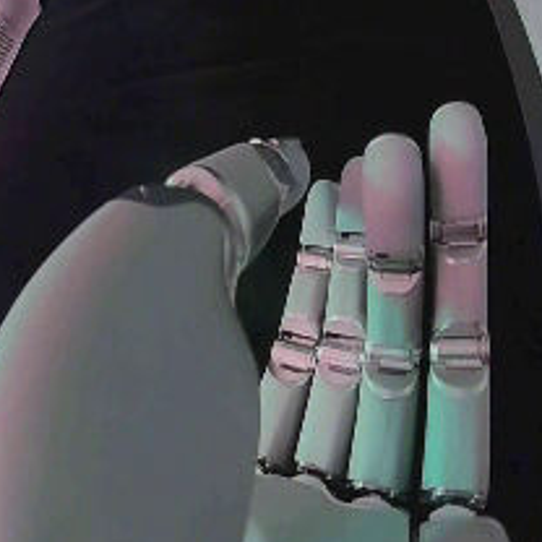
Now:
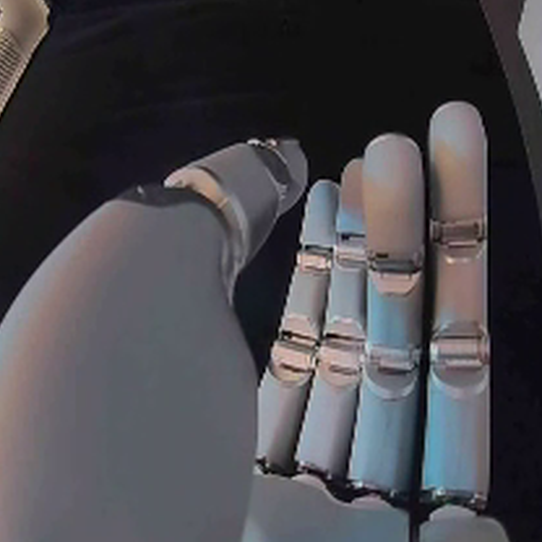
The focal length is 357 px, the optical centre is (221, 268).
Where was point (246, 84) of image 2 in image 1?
[240, 55]
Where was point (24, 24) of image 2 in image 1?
[16, 7]
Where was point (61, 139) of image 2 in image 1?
[56, 119]
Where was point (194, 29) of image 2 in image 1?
[187, 3]
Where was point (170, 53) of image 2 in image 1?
[164, 28]
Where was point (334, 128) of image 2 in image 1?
[330, 96]
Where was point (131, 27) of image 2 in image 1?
[124, 4]
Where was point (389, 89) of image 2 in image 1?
[384, 56]
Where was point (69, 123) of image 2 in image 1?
[64, 103]
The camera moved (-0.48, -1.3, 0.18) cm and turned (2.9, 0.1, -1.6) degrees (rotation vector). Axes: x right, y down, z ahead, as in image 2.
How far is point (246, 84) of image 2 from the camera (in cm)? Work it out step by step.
Match in image 1: (240, 55)
Lens distortion: too large to triangulate
Depth by eye ~ 94.7 cm
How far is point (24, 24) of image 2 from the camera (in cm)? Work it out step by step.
Match in image 1: (16, 7)
Lens distortion: too large to triangulate
Depth by eye ~ 145.3 cm
